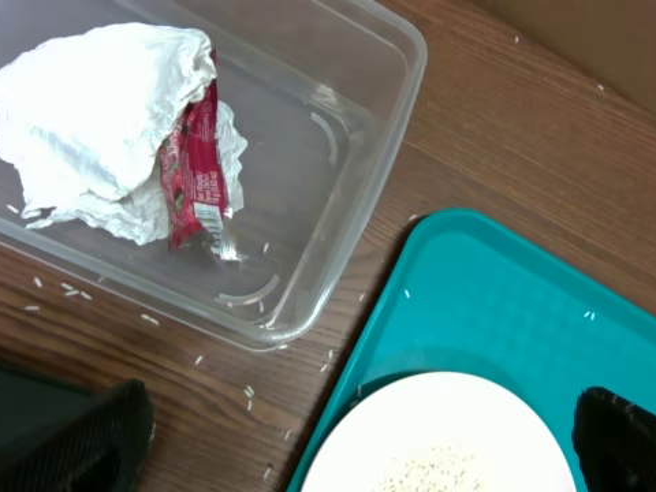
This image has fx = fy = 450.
Question: What's the horizontal offset of the white plate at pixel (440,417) from the tool tip in this view? A rough figure will do. Don't use digits.
Answer: Right by five centimetres

Question: How far in the gripper's pointing direction does the white plate lie beyond the fingertips? A rough figure will do. Don't use digits.
Answer: Fourteen centimetres

Question: How much approach distance remains between the fingertips and the teal tray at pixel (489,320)? A rough figure will do. Don't use digits.
Answer: Twenty centimetres

Question: The teal tray sideways from the fingers: how far? A rough figure will do. Don't use digits.
Answer: Right by nine centimetres

